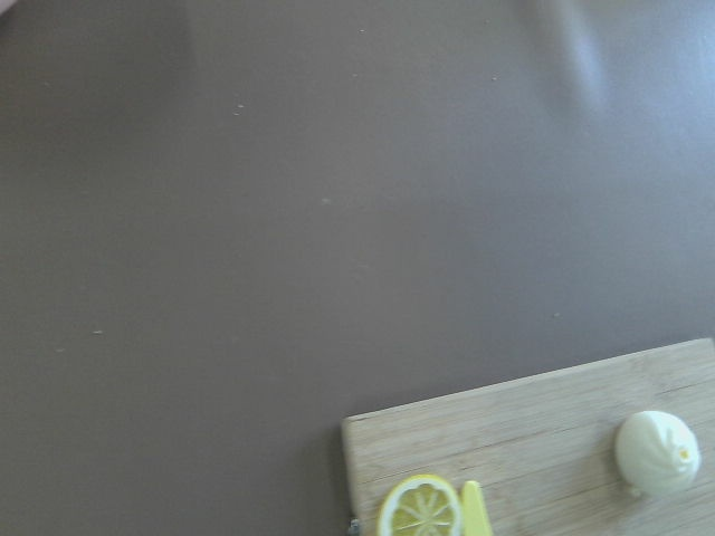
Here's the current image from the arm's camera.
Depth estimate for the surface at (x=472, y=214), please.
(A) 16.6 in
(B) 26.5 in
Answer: A
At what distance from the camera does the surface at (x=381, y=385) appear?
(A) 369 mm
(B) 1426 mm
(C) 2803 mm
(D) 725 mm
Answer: A
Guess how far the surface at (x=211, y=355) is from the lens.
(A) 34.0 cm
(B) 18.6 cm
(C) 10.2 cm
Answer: A
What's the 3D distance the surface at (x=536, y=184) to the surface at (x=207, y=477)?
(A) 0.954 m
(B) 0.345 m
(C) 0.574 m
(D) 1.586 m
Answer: B
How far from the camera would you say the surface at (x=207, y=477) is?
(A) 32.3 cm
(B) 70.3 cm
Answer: A
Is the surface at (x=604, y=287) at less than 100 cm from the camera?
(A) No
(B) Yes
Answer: B
